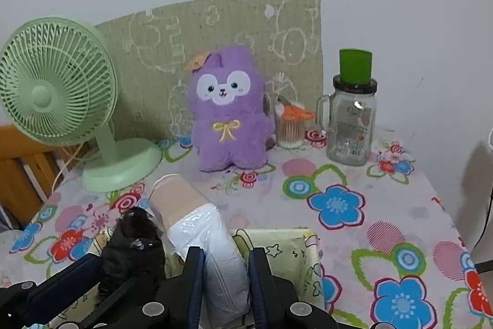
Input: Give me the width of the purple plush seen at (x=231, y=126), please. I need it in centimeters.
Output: Around 11.9cm across.
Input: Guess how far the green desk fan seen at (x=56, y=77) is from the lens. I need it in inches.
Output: About 12.0in.
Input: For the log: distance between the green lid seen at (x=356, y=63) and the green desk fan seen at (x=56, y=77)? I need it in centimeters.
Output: Somewhere around 42.1cm.
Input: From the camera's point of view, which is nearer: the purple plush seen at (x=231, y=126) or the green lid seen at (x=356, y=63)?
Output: The green lid is closest.
